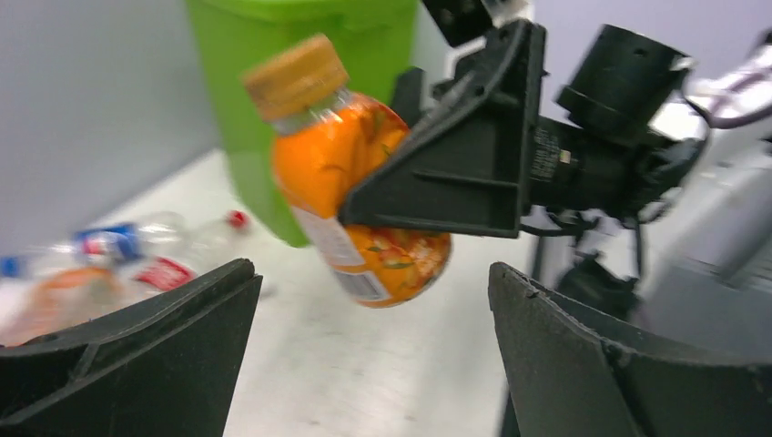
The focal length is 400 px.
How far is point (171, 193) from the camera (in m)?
0.746
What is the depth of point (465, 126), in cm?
17.8
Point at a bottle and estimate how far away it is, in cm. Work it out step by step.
Location: (341, 132)
Edge pixels: (284, 52), (419, 293)
Size in pixels = √((419 - 284)² + (293 - 52)²) = 276 px
Real size ≈ 11.4 cm
Depth = focal length × real size / size in pixels = 400 × 11.4 / 276 = 16.5 cm
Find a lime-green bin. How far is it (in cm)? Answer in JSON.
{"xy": [245, 29], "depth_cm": 44.2}
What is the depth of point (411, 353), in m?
0.519
